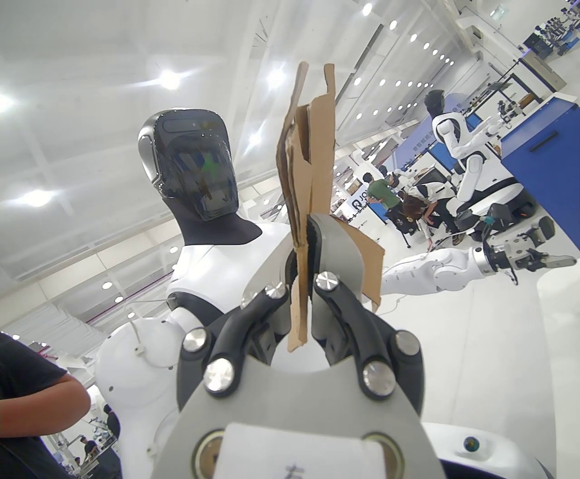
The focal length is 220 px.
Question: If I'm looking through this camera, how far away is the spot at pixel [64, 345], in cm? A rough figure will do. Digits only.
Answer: 446

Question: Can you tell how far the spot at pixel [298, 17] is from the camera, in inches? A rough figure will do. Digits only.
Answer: 158

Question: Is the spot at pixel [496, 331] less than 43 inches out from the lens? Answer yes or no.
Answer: No

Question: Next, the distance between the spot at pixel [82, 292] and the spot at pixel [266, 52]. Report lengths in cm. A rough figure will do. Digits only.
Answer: 679

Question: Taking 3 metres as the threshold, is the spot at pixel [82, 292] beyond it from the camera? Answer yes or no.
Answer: Yes

